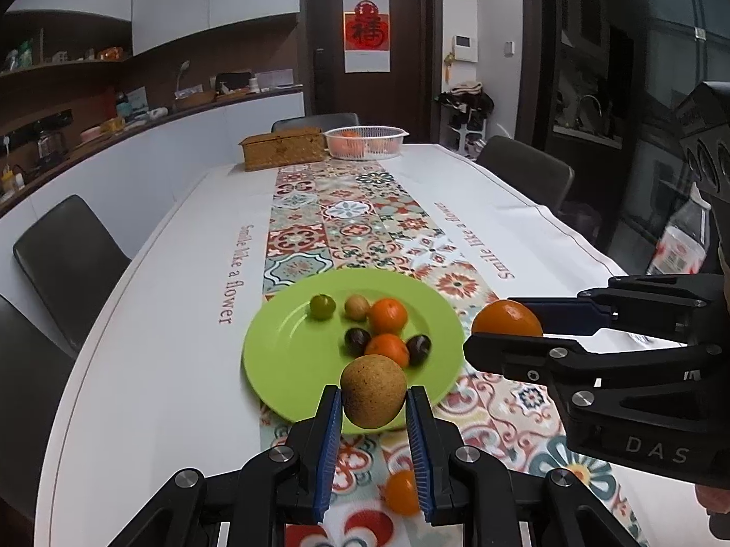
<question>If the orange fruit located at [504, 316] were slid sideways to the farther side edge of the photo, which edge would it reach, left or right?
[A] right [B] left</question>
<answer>[B] left</answer>
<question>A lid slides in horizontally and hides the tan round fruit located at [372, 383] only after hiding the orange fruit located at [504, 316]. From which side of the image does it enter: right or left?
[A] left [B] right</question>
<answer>[B] right</answer>
